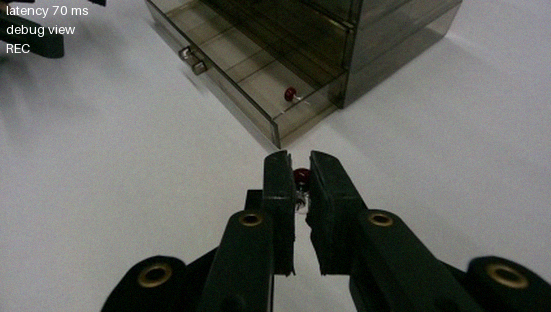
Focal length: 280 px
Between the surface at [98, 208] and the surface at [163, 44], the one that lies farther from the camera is the surface at [163, 44].
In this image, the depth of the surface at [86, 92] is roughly twenty-six centimetres.
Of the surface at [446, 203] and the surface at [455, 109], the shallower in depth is the surface at [446, 203].
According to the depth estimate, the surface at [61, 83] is twenty-seven centimetres from the camera.
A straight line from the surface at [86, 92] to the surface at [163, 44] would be nine centimetres long.
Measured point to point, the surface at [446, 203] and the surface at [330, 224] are fourteen centimetres apart.
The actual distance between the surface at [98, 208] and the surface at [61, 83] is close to sixteen centimetres.
